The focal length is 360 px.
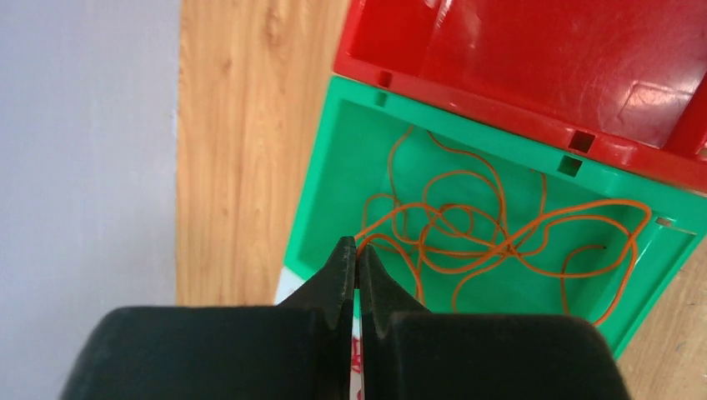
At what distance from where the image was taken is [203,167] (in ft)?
1.311

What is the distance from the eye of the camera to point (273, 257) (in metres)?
0.354

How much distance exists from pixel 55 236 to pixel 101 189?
0.196 feet

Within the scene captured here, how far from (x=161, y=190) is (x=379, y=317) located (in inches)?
16.90

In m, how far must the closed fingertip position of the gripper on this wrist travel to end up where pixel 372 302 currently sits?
0.066

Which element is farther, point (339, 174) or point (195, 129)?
point (195, 129)

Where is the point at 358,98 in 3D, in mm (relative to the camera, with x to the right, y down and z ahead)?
(0, -54, 184)

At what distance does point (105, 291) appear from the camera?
402 mm

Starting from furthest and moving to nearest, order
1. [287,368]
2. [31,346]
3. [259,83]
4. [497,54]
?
[31,346] > [259,83] > [497,54] > [287,368]

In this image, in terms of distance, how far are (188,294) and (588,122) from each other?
0.460 m

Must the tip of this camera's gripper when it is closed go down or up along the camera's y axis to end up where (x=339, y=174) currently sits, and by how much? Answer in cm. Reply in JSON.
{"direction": "up", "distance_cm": 3.6}

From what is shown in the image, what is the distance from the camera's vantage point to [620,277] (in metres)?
0.159

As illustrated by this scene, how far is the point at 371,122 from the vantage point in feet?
0.720

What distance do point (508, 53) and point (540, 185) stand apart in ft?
0.262

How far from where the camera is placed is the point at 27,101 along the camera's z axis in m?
0.310

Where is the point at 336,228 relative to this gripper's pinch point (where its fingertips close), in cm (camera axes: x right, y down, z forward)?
(-1.5, -0.2, 9.1)

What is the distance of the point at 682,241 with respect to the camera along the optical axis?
0.499 ft

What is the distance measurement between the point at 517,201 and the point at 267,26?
259 millimetres

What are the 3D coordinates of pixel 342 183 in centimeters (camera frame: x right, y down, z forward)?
(-1.1, -1.2, 22.5)

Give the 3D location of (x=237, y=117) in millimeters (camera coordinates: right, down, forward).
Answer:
(-122, -85, 358)

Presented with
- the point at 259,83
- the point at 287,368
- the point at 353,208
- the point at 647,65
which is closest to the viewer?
the point at 287,368

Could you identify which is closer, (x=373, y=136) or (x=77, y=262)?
(x=373, y=136)

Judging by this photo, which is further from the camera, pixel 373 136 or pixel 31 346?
pixel 31 346

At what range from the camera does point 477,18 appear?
0.716 ft

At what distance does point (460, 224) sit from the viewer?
23.9 cm

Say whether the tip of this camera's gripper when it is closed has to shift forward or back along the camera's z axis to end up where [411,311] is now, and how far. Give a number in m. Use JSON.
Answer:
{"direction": "back", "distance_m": 0.071}

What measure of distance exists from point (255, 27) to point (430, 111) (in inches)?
9.45
